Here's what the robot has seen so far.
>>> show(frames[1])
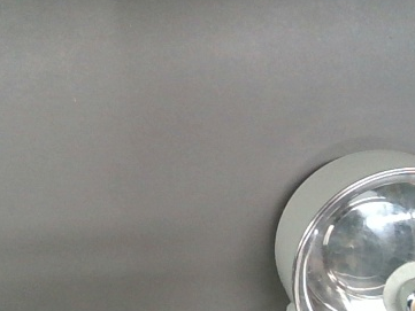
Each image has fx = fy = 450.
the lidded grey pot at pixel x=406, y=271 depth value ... 17 inches
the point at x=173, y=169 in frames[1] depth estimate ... 23 inches
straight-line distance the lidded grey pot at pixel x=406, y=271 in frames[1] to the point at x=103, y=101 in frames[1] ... 16 inches
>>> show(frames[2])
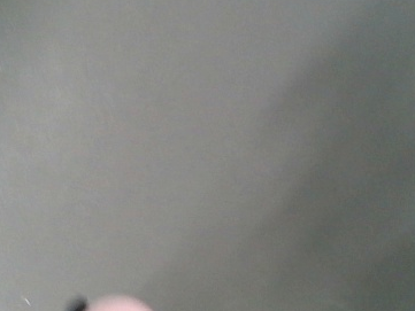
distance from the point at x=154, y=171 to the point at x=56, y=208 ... 6 inches
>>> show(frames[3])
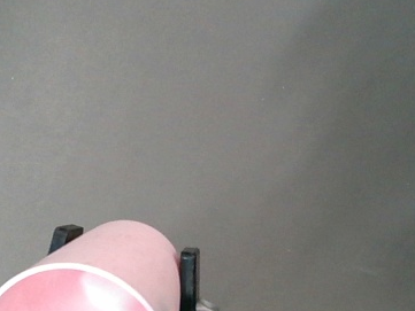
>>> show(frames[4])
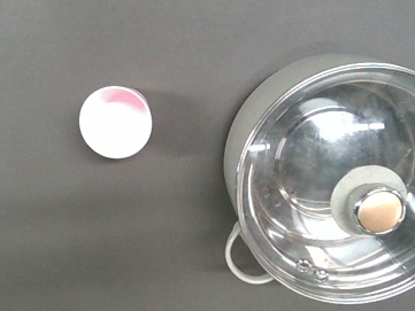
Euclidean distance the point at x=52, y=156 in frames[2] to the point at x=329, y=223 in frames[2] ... 16 inches
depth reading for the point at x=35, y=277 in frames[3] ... 7 inches
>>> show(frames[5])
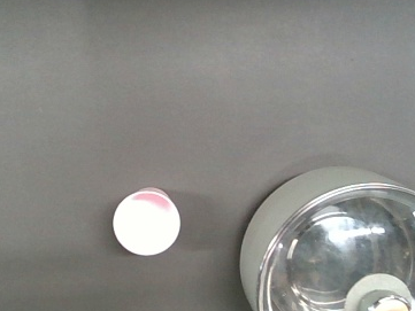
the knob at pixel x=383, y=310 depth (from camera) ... 16 inches
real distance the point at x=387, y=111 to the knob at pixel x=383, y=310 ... 11 inches
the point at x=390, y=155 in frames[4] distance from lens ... 21 inches
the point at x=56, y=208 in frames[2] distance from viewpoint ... 25 inches
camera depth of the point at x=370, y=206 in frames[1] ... 21 inches
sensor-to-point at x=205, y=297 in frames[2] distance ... 28 inches
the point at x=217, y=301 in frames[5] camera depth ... 24 inches
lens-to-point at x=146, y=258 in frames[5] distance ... 23 inches
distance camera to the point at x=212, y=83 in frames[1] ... 23 inches
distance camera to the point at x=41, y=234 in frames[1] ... 24 inches
